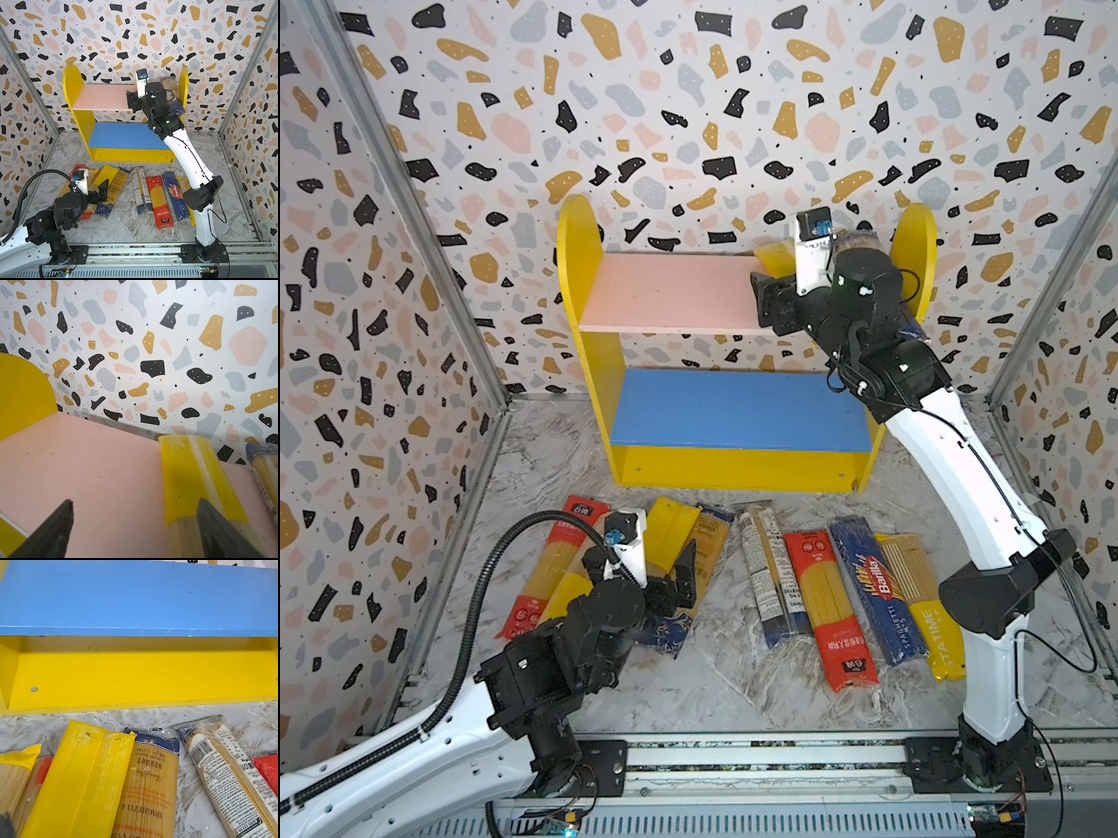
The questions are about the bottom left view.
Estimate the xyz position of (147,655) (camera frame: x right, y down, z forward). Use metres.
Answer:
(0.017, -0.076, 0.526)

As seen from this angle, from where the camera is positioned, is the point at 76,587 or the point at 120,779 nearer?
the point at 120,779

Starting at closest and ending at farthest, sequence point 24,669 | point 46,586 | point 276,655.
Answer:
1. point 46,586
2. point 24,669
3. point 276,655

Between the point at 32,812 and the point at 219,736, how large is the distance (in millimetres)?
245

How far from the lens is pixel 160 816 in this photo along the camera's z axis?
1.088 feet

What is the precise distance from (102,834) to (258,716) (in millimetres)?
309

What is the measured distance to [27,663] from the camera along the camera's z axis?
19.09 inches

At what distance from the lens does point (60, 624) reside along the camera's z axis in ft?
1.115

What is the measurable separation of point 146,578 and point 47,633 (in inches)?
7.37

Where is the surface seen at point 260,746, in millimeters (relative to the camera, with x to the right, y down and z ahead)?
(187, 67, 434)

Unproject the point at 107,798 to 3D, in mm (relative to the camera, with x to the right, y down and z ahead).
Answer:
(-31, 97, 319)

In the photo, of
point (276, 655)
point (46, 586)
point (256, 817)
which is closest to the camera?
point (256, 817)

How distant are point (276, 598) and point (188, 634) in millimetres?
196

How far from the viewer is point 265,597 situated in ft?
1.461

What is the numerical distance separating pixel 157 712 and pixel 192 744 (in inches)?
3.37

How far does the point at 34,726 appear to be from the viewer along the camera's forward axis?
422 mm

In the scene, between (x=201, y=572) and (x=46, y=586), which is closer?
(x=46, y=586)

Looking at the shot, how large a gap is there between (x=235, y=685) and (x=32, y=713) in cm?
33.6

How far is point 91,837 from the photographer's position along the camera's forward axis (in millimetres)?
291

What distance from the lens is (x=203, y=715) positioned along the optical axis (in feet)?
1.521

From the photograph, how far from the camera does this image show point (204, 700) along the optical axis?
474mm

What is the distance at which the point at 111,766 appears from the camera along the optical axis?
0.343m

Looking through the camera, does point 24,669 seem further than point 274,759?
Yes
